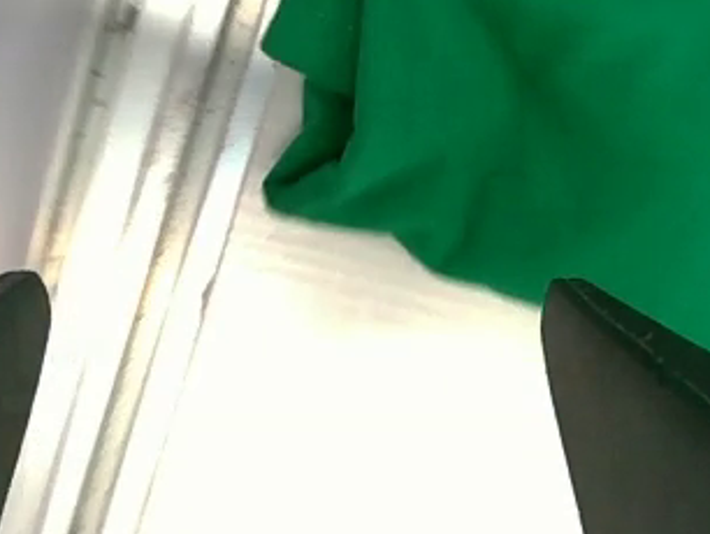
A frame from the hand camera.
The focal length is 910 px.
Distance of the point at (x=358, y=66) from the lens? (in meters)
Close to 0.228m.
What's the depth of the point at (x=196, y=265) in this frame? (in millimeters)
It's 256mm away.
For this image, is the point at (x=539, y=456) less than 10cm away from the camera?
no
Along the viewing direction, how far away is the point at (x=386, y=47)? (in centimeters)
I'd say 22.5cm.
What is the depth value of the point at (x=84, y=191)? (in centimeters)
25.0cm, roughly.
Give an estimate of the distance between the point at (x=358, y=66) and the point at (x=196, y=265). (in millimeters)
Best guess: 74mm.
